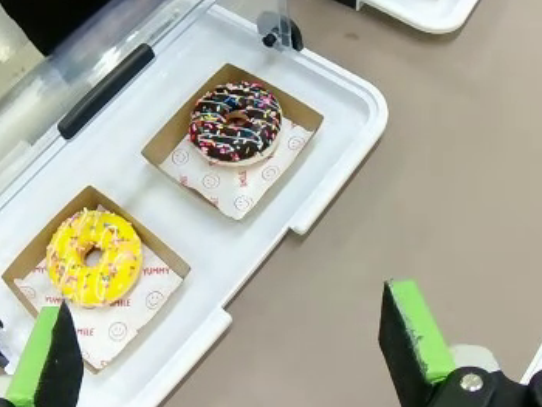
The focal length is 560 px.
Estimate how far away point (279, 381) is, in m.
0.46
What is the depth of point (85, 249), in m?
0.52
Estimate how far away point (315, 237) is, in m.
0.53
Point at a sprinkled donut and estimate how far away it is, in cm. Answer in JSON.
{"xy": [236, 119], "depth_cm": 56.3}
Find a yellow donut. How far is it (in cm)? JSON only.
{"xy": [95, 285], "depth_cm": 49.5}
